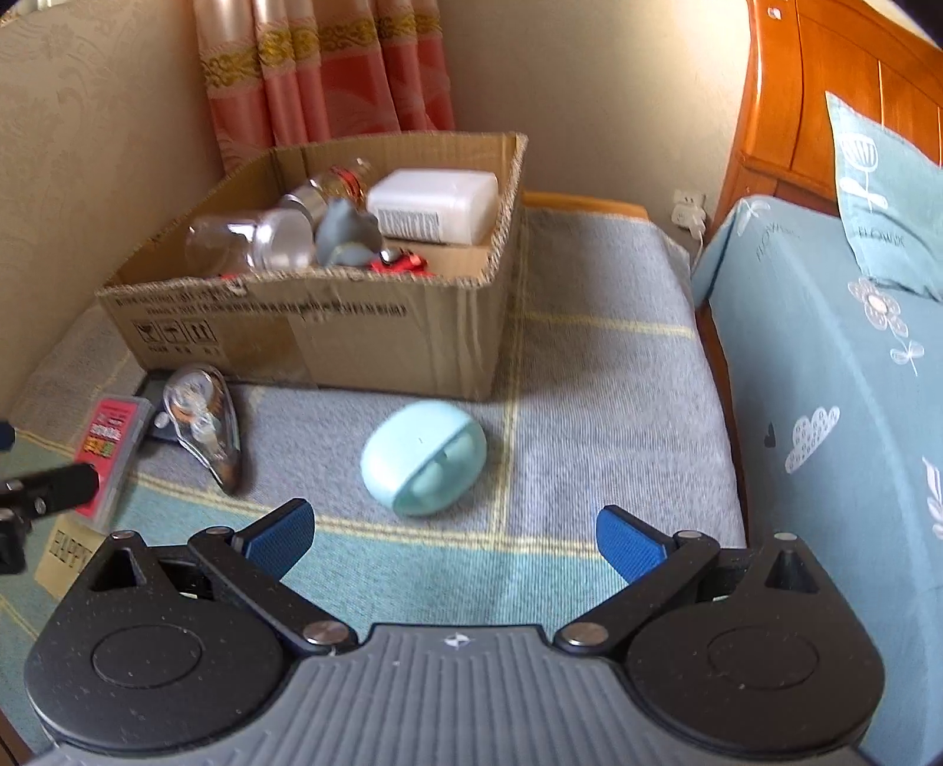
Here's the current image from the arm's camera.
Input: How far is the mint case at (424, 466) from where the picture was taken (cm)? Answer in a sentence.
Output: The distance from the camera to the mint case at (424, 466) is 18.5 centimetres.
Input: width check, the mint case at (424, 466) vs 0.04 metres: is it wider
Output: yep
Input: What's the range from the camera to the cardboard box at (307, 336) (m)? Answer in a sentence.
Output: The estimated depth of the cardboard box at (307, 336) from the camera is 0.209 metres.
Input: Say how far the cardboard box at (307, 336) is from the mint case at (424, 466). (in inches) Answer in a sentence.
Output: The 3D distance between the cardboard box at (307, 336) and the mint case at (424, 466) comes to 3.5 inches.
